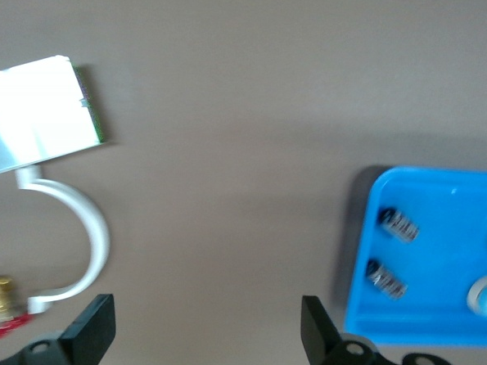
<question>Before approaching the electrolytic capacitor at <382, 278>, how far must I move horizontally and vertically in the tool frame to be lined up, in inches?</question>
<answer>right by 8.9in, then down by 3.2in</answer>
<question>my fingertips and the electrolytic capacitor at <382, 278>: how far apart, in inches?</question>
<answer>14.2in</answer>
